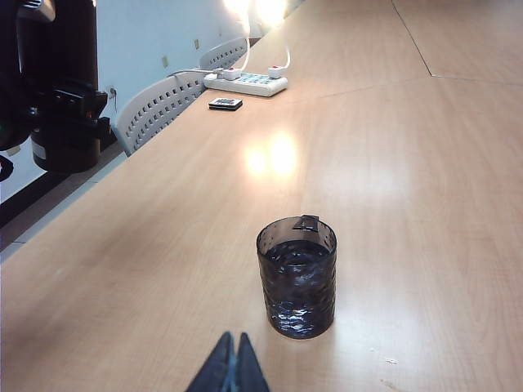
[request] With only the camera's flash as light, would the cup receive more flash light than the power strip?
a. yes
b. no
[reply] a
[request] In a top-to-bottom list of what's in the photo, would the cup be placed ahead of the power strip?
a. no
b. yes
[reply] a
[request] If paint floods the photo upward from the bottom, does the power strip stay clear of it longer than the cup?
a. yes
b. no
[reply] a
